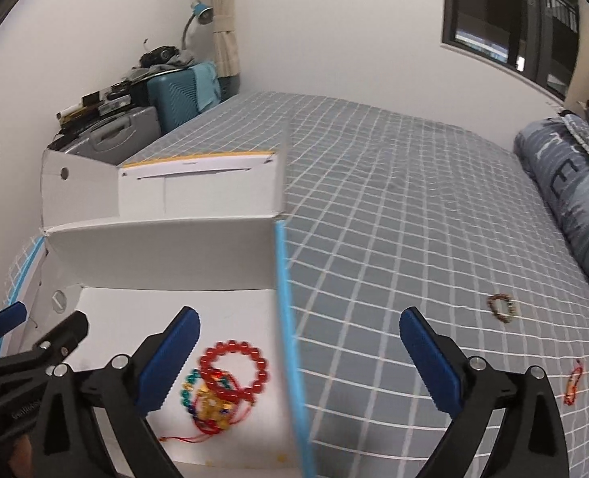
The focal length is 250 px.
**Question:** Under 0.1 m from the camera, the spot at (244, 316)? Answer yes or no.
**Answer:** no

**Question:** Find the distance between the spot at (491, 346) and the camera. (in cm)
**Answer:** 24.1 cm

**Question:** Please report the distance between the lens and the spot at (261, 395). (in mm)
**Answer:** 219 mm

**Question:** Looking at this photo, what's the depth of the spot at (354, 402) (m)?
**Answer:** 0.211 m

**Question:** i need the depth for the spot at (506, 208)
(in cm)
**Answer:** 53.0 cm

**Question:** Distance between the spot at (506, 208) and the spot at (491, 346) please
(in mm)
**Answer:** 514 mm

